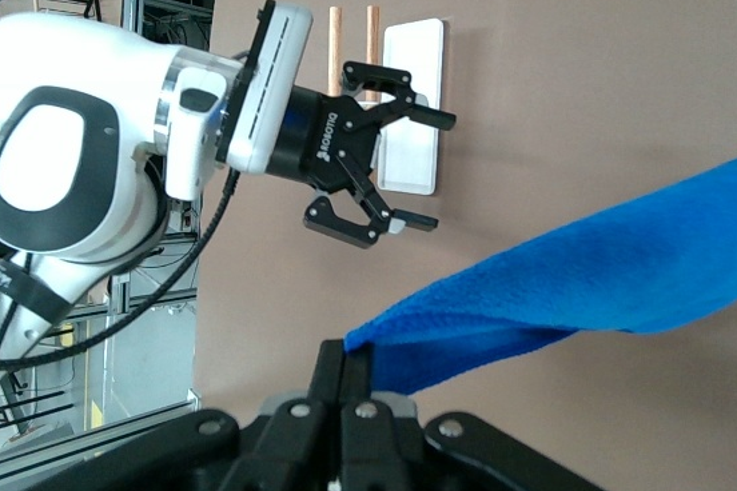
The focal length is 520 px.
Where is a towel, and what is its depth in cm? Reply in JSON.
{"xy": [657, 262], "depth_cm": 21.0}
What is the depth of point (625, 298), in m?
0.197
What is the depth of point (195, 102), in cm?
36.0
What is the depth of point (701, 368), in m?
0.491
